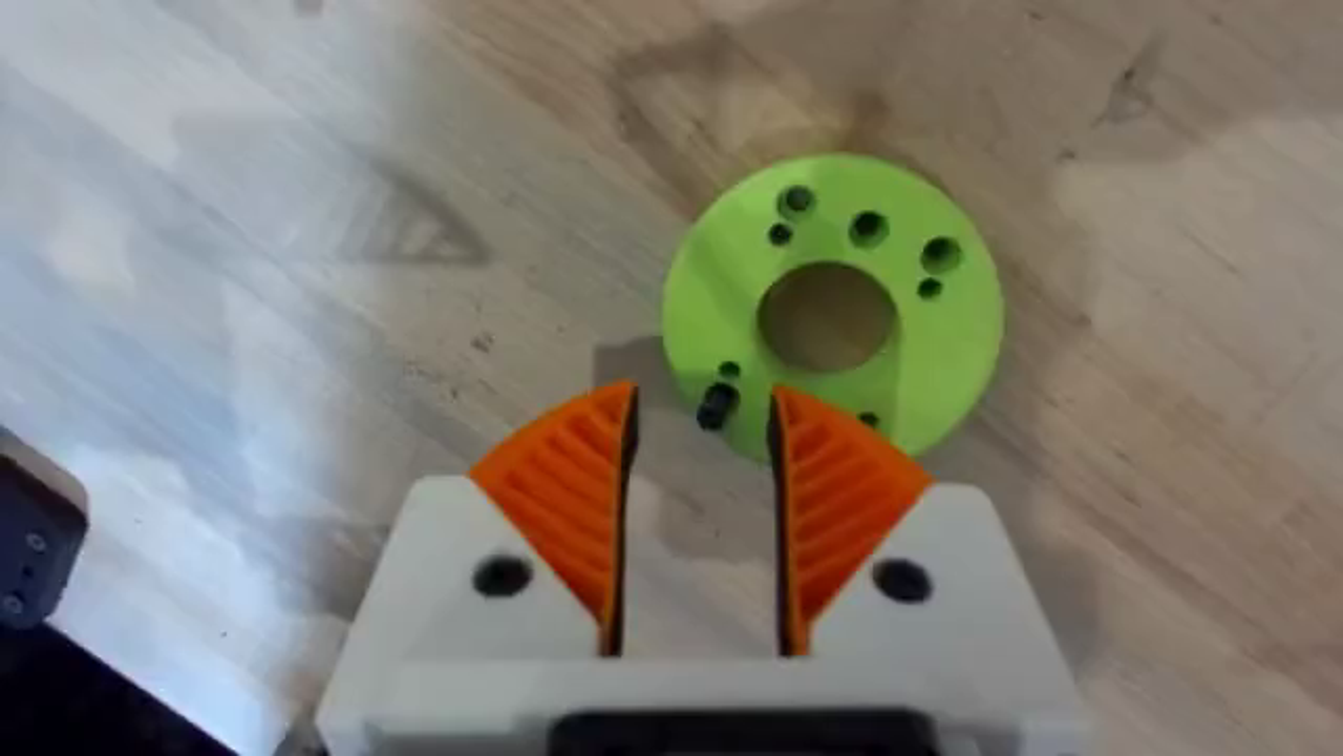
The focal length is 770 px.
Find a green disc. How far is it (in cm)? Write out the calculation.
Position in the image: (827, 211)
Opposite edges: (663, 312), (1001, 299)
Size in the image = √((1001 − 663)² + (312 − 299)²) = 338 px
Actual size ≈ 8.5 cm
Distance from the camera = focal length × actual size / size in the image = 770 × 8.5 / 338 = 19.4 cm
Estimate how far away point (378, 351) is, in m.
0.253
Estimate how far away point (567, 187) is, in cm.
22.2
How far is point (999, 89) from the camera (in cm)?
19.3
